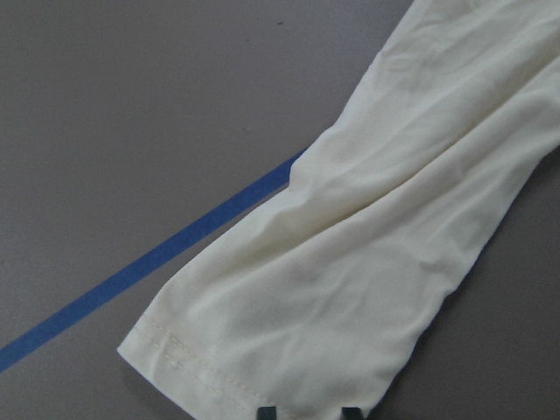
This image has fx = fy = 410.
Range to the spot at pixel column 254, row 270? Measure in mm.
~176 millimetres
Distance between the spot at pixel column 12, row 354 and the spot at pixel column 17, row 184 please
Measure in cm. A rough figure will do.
~9 centimetres
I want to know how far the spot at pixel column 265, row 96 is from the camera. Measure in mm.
~216 millimetres
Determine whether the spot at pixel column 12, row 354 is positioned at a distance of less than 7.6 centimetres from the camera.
no
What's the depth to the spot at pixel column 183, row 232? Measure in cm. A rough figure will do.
~20 centimetres
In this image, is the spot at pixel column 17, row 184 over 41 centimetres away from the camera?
no
